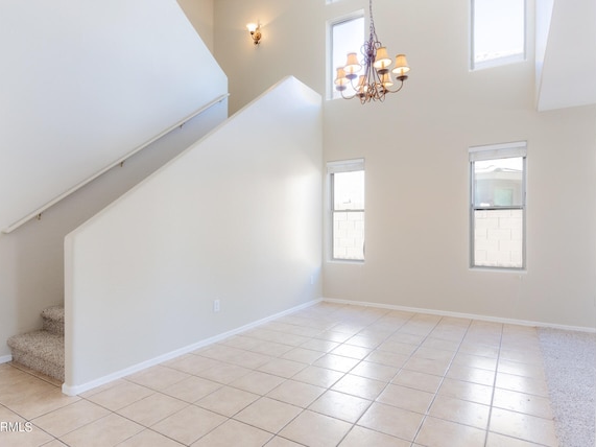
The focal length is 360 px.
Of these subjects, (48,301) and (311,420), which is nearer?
(311,420)

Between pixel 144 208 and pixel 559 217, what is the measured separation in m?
4.41

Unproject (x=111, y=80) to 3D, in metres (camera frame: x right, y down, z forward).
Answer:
(-2.00, -1.52, 3.78)

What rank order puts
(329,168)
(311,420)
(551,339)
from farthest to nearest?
(329,168) > (551,339) > (311,420)

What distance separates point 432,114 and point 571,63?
68.8 inches

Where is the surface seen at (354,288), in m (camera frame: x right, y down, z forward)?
(0.84, 0.97, 5.33)

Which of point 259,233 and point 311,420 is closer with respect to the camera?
point 311,420

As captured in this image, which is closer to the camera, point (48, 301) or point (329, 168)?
point (48, 301)

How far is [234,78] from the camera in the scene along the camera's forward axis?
675 centimetres

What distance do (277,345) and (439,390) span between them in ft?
5.14

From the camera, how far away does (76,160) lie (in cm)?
351

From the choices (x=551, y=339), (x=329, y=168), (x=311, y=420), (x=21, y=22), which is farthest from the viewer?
(x=329, y=168)

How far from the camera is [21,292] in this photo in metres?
3.15

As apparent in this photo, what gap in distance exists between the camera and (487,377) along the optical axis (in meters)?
2.84

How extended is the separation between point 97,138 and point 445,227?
4.24 meters

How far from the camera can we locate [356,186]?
17.9 ft

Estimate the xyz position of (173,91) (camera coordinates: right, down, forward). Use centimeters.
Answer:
(-159, -169, 453)

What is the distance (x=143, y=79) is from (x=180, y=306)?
2681 mm

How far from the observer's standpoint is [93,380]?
2593 mm

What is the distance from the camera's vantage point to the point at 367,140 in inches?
206

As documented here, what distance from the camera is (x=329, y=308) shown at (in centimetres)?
511

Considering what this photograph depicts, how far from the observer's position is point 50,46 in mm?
3280

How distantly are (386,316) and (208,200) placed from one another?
2737mm
